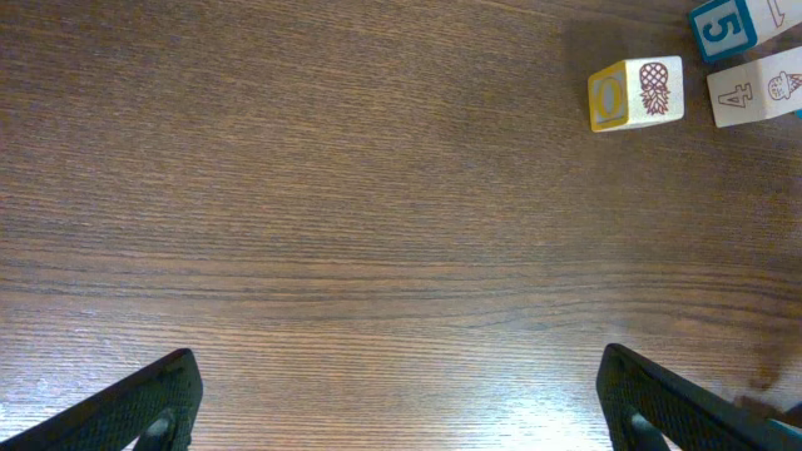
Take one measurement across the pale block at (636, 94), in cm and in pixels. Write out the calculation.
Actual size: about 3.2 cm
Edge pixels: (633, 59), (639, 127)
Size in pixels = sqrt((639 - 633)^2 + (127 - 59)^2) = 68 px
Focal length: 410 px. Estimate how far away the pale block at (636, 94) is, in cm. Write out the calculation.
Depth = focal length * actual size / size in pixels = 410 * 3.2 / 68 = 19.3 cm
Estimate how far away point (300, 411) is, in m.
0.209
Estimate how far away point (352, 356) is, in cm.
21.1
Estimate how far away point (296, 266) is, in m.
0.204
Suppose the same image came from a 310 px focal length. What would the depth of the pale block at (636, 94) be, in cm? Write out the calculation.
Depth = focal length * actual size / size in pixels = 310 * 3.2 / 68 = 14.6 cm
